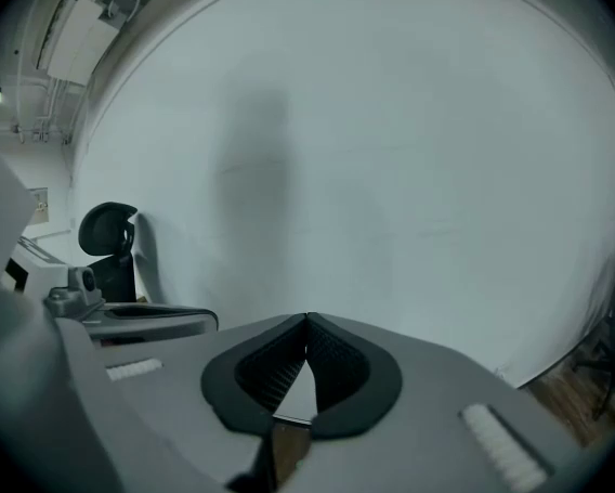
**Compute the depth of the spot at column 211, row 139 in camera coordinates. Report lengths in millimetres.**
377 mm

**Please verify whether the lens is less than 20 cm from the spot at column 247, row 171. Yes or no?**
no

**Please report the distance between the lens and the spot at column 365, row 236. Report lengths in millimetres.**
354 mm

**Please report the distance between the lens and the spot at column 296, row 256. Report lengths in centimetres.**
40.5 cm

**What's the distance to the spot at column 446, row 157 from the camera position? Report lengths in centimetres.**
26.4 cm

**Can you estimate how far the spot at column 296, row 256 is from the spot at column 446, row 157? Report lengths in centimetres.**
42.3 cm

